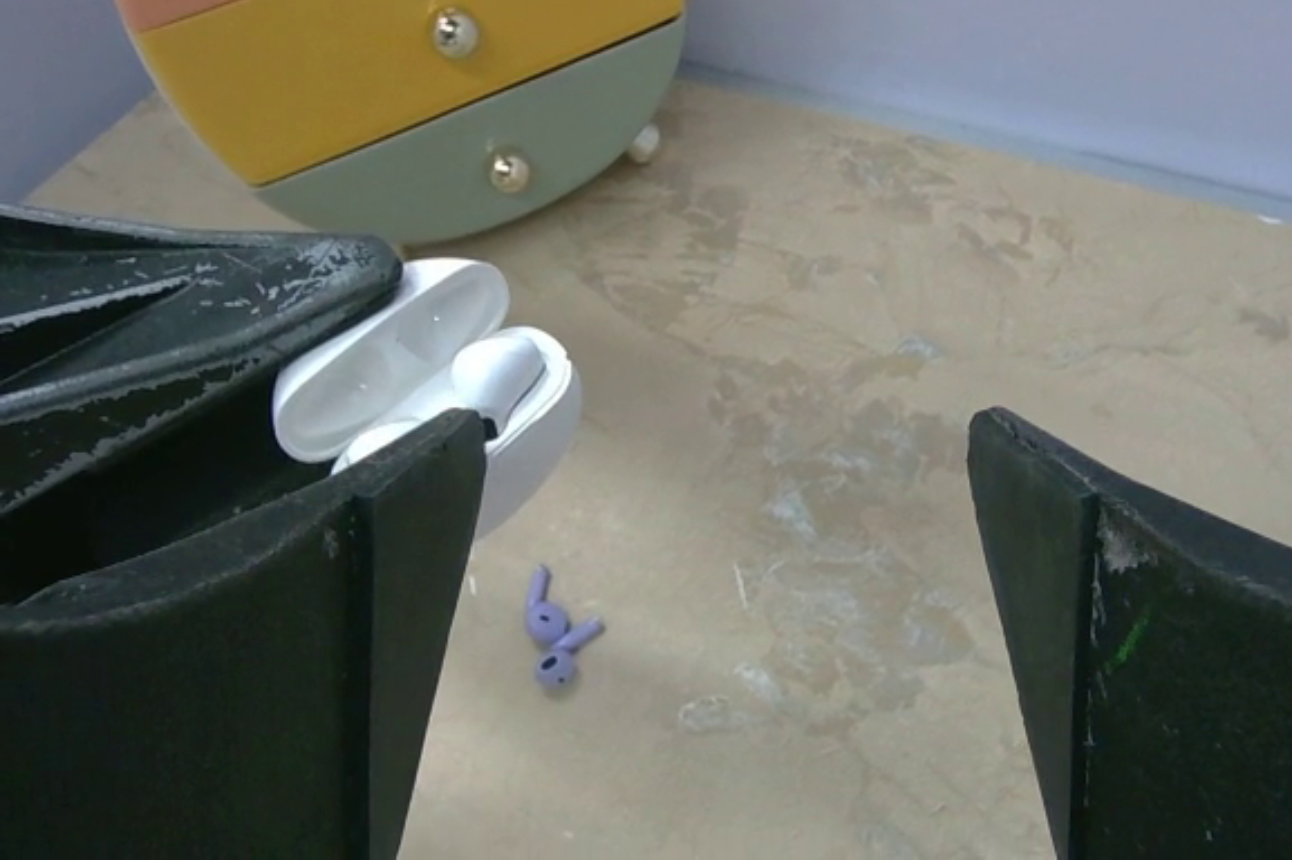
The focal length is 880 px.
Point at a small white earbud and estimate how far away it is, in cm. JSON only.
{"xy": [500, 368], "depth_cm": 15.6}
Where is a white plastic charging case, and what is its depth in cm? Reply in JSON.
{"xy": [375, 379], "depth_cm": 15.3}
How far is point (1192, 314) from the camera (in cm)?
41.4
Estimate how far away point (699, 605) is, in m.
0.358
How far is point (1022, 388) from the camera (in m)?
0.400
